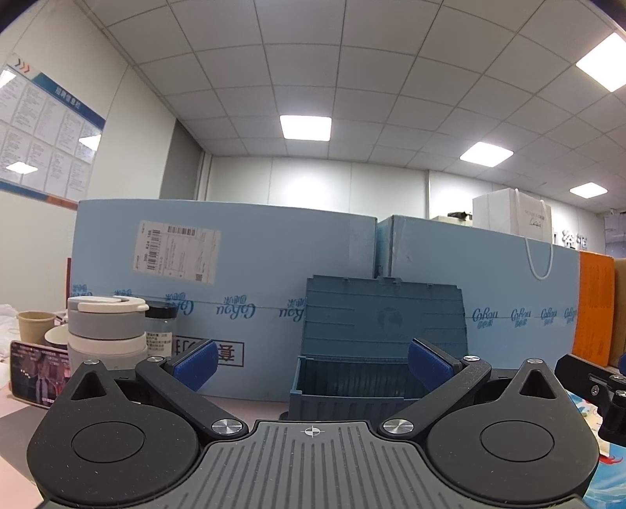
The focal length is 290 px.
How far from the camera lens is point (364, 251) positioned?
0.40 m

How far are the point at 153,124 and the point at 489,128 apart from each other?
3.58 m

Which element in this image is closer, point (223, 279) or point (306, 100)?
point (223, 279)

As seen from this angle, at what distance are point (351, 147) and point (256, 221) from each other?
362.7 centimetres

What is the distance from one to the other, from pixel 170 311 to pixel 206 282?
0.07 metres

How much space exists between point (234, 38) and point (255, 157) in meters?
2.45

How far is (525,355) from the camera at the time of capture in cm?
40.0

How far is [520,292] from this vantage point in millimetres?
399

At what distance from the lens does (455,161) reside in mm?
3517

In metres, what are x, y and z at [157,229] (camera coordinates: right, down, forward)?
(-0.217, -0.057, 0.361)

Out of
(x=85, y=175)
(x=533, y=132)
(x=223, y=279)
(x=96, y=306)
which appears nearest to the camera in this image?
(x=96, y=306)

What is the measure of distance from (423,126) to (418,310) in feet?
10.37

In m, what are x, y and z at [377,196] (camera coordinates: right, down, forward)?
(0.902, -1.059, 4.017)

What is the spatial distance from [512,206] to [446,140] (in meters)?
3.23

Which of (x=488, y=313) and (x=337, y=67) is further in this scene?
(x=337, y=67)

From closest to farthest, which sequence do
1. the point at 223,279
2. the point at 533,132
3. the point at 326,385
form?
1. the point at 326,385
2. the point at 223,279
3. the point at 533,132

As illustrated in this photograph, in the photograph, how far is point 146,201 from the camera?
358 mm

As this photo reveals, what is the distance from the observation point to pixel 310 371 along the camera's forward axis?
1.002ft

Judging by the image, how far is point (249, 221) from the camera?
381 mm

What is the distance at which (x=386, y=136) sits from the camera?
125.45 inches

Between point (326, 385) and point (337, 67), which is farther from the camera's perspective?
point (337, 67)

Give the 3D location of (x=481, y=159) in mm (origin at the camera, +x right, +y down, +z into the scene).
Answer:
(2248, -1488, 3251)

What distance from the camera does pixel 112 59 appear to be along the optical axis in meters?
1.47
